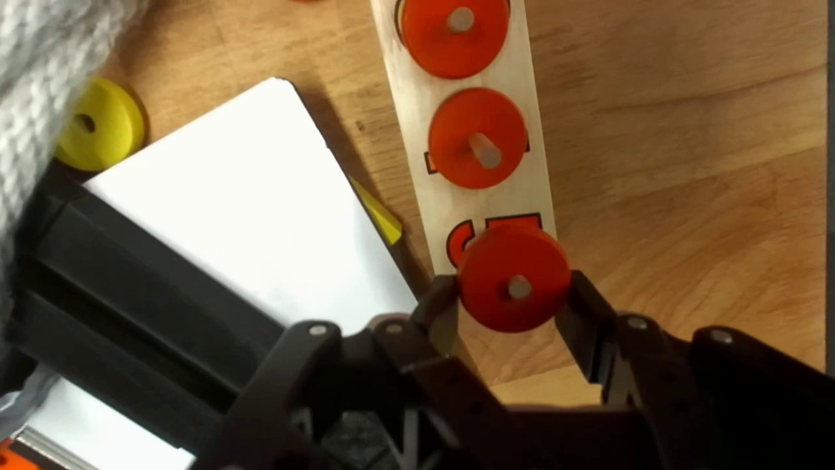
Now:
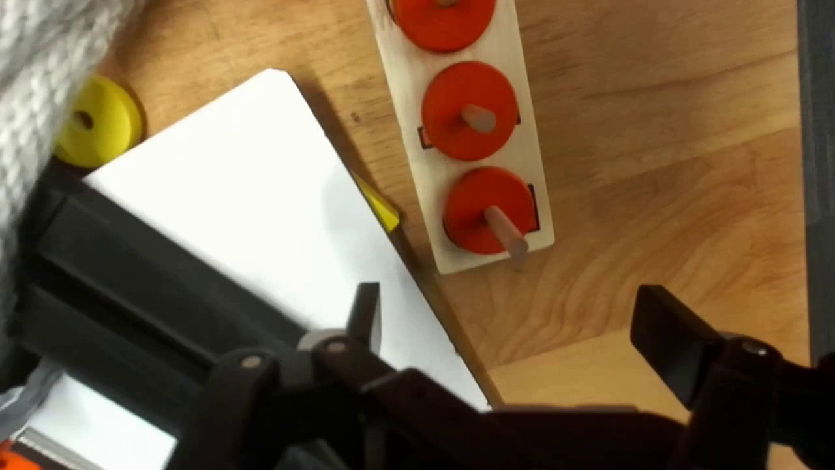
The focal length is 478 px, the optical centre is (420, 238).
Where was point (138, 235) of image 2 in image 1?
[136, 243]
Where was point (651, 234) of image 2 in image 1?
[663, 253]
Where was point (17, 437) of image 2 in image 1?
[16, 436]
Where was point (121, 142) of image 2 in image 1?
[122, 147]
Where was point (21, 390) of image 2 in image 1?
[17, 394]
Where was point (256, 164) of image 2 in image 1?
[257, 173]
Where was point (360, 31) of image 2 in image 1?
[367, 38]
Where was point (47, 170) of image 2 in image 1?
[47, 175]
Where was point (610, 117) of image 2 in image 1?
[624, 132]
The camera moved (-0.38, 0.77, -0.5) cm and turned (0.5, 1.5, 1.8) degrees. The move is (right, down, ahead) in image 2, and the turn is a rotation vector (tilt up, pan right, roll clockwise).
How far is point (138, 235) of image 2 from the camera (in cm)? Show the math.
Same point in image 1: (136, 243)
Lens distortion: small
Corrected for the turn = (136, 243) rotated by (-0.5, -1.5, -1.8) degrees = (119, 257)
Parallax in y = 257 - 235 = 22 px
Pixels from centre = 257 - 238 = 19 px
Depth = (focal length * move down - pixels from centre * move ahead) / parallax = (478 * 0.77 - 19 * (-0.5)) / 22 = (368.06 - (-9.5)) / 22 = 377.56 / 22 = 17.2 cm
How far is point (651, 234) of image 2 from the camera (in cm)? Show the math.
Same point in image 1: (663, 253)
Lens distortion: small
Corrected for the turn = (663, 253) rotated by (-0.5, -1.5, -1.8) degrees = (648, 250)
Parallax in y = 250 - 234 = 16 px
Pixels from centre = 250 - 238 = 12 px
Depth = (focal length * move down - pixels from centre * move ahead) / parallax = (478 * 0.77 - 12 * (-0.5)) / 16 = (368.06 - (-6)) / 16 = 374.06 / 16 = 23.4 cm
